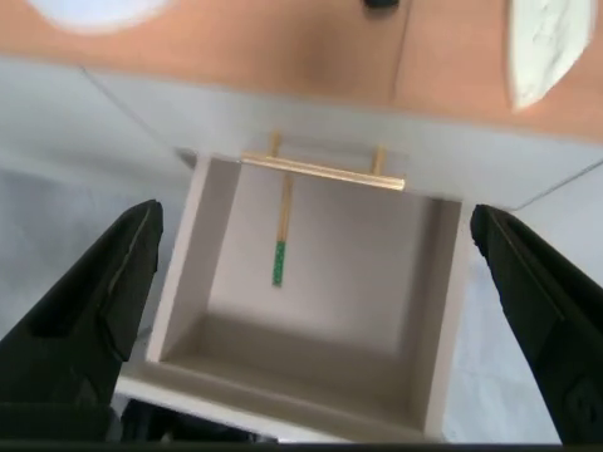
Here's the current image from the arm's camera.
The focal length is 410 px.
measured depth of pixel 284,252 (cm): 57
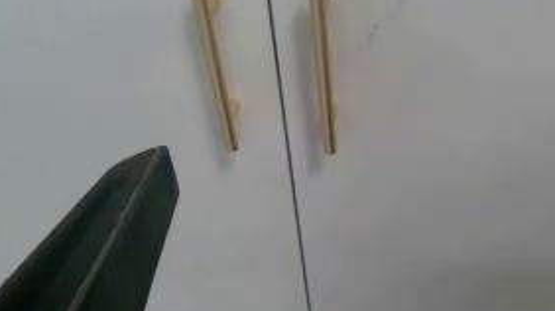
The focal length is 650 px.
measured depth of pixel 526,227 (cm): 51
